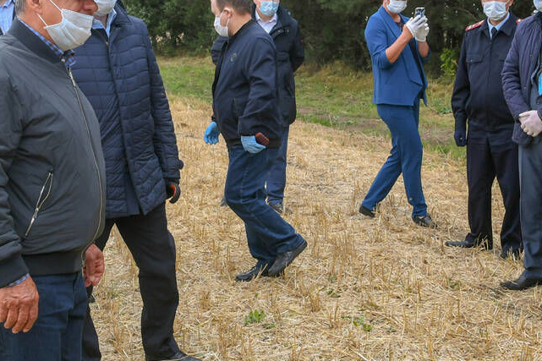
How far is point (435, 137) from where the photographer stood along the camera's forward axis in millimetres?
14413

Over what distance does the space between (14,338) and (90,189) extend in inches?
24.4

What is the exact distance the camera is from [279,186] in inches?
330

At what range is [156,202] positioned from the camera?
476cm

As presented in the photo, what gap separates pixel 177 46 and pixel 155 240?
31.8 metres

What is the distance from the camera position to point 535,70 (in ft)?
20.4

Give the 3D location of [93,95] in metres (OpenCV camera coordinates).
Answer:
(-0.94, -0.46, 4.67)

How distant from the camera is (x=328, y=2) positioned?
2005 centimetres

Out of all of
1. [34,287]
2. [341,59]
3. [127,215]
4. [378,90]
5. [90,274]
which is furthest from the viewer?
[341,59]

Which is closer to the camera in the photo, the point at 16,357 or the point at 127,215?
the point at 16,357

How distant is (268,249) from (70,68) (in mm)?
2433

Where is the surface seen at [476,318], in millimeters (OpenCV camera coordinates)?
(1431, 960, 5739)

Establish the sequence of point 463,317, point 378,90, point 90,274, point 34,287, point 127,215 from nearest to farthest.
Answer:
point 34,287 < point 90,274 < point 127,215 < point 463,317 < point 378,90

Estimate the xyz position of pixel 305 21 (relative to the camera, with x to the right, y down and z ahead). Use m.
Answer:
(1.11, -4.94, 26.14)

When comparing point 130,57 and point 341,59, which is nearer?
point 130,57

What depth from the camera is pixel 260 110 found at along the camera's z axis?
20.2ft

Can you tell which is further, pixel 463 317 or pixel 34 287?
pixel 463 317

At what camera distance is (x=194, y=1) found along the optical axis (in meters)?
30.0

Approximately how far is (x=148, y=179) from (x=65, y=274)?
140 centimetres

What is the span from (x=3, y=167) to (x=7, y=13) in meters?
2.44

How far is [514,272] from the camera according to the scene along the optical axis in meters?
6.84

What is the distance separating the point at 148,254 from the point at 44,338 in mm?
1628

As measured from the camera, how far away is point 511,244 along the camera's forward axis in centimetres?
733
